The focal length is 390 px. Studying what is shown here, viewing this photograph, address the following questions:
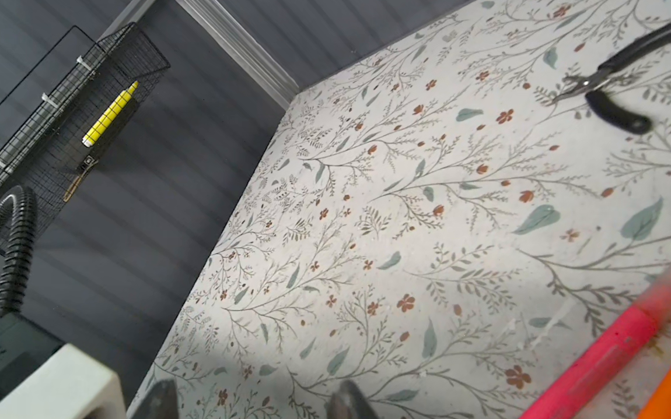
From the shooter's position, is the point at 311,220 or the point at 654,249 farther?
the point at 311,220

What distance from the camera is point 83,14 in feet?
2.06

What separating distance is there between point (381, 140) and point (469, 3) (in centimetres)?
25.9

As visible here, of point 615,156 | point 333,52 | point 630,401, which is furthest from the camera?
point 333,52

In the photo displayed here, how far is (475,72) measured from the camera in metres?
0.50

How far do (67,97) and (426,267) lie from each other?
2.023 ft

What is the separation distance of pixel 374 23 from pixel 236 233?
0.44 m

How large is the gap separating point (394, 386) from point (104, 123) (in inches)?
19.04

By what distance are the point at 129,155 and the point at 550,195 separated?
0.65 meters

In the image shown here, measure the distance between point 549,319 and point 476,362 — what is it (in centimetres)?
5.5

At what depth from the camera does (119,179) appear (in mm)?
662

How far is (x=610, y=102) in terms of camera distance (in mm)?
349

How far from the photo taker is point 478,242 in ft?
1.20

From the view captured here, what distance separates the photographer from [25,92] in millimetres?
559

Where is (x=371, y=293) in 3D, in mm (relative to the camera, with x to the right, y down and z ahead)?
(30, 77, 410)

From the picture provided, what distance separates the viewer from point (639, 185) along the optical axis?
0.31 m

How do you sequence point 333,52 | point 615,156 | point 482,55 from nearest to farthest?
point 615,156
point 482,55
point 333,52

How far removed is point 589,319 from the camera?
11.29 inches

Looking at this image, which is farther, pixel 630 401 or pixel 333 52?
pixel 333 52

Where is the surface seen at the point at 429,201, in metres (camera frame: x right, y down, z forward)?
(0.089, -0.009, 0.428)

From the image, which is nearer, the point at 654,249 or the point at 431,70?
the point at 654,249

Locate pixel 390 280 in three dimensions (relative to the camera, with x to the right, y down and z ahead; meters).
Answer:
(0.047, 0.063, 0.405)

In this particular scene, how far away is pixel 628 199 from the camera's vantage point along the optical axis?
0.31m
